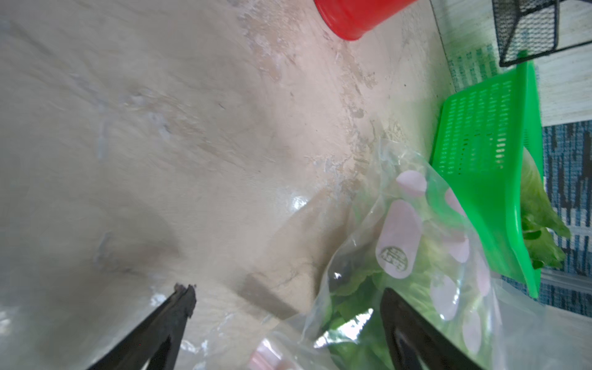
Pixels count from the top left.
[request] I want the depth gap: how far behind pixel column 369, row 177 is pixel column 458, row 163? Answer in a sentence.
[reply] Pixel column 458, row 163 is farther from the camera than pixel column 369, row 177 by 5.7 centimetres.
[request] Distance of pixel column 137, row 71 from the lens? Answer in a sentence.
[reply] Measured from the camera, pixel column 137, row 71 is 10.2 centimetres away.
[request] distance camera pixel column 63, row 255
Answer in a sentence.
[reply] The scene depth at pixel column 63, row 255 is 8.6 centimetres.
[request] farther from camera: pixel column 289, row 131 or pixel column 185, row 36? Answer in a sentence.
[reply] Comparing pixel column 289, row 131 with pixel column 185, row 36, the object at greater depth is pixel column 289, row 131.
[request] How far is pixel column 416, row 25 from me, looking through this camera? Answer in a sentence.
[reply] The camera is separated from pixel column 416, row 25 by 28.8 centimetres.
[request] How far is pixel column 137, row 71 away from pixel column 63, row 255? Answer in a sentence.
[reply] The estimated distance from pixel column 63, row 255 to pixel column 137, row 71 is 8.4 centimetres.
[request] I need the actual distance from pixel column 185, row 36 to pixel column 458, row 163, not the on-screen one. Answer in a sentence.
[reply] The real-world distance between pixel column 185, row 36 and pixel column 458, row 163 is approximately 33.4 centimetres.
